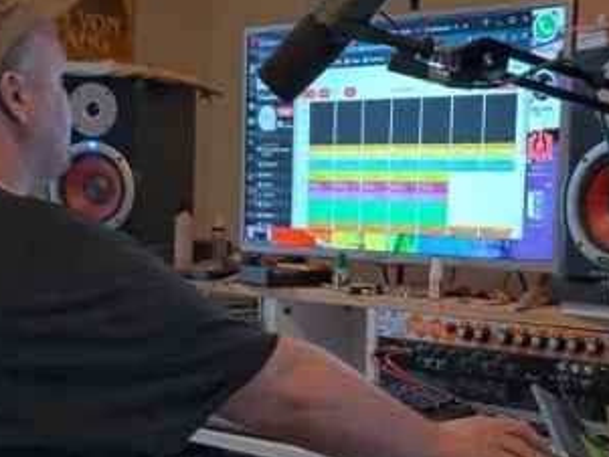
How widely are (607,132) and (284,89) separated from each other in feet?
1.72

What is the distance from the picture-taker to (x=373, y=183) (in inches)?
69.1

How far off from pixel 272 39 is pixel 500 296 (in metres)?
0.68

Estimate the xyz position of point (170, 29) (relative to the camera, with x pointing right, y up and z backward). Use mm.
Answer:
(-345, 522, -2553)

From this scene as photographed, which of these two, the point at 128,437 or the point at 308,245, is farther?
the point at 308,245

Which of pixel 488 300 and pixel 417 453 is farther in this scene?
pixel 488 300

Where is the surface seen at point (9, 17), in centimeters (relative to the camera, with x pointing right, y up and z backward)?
(-37, 27, -125)

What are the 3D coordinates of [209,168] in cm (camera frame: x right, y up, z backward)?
(-25, 16, -261)

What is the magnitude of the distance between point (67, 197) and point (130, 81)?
256 mm

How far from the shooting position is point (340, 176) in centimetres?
181

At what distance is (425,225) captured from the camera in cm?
168

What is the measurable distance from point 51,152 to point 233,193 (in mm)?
1248

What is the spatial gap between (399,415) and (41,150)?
22.9 inches

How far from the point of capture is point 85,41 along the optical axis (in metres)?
2.38

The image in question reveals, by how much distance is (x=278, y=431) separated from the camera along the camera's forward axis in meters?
1.19

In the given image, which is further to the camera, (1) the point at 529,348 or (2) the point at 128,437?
(1) the point at 529,348

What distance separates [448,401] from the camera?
1427 mm

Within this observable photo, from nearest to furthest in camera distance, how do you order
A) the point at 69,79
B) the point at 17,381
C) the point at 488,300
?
the point at 17,381 < the point at 488,300 < the point at 69,79

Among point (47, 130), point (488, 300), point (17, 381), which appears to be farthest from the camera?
point (488, 300)

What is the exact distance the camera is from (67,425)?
41.4 inches

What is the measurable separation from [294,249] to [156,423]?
0.83 metres

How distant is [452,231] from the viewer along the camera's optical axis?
5.38ft

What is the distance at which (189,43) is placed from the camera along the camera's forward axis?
2593mm
